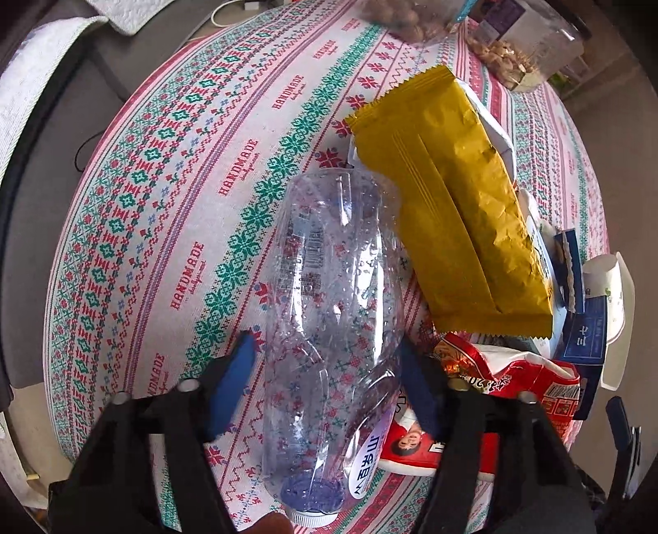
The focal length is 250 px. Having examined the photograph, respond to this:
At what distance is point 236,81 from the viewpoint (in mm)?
143

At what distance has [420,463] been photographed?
0.343 feet

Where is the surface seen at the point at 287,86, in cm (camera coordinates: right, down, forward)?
(-2.7, -13.5, 14.6)

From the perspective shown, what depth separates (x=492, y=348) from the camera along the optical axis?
10.5cm

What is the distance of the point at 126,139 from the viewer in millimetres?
126

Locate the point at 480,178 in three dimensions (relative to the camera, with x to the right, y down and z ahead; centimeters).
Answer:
(5.8, -3.5, 7.6)

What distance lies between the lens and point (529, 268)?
3.06 inches

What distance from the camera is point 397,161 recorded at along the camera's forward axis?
9.9 centimetres

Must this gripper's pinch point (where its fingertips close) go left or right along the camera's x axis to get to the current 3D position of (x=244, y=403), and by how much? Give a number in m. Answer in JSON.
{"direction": "left", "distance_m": 0.045}

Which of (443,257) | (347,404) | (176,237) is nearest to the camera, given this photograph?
(347,404)

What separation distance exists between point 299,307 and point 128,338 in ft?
0.387

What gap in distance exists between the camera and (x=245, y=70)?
0.145 m

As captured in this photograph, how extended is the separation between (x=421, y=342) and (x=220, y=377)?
114 mm

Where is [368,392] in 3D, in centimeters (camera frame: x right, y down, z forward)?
(1.7, 4.7, 8.9)

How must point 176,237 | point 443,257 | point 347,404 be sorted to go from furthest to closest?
point 176,237, point 443,257, point 347,404

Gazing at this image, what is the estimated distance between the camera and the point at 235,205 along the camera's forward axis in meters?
0.134

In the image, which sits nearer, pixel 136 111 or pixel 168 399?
pixel 168 399

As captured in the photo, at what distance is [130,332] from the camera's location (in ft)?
0.391

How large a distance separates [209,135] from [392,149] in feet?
0.383

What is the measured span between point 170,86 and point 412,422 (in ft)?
0.936

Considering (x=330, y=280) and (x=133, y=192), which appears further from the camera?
(x=133, y=192)

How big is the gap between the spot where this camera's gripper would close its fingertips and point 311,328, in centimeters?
4.1

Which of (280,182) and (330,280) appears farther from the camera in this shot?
(280,182)

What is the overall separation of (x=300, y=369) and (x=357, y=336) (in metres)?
0.025

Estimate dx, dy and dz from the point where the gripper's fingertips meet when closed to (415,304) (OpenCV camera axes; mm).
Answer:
(54, -15, 11)

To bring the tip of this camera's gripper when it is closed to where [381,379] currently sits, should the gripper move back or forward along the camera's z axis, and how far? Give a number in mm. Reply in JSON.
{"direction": "back", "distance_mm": 39}
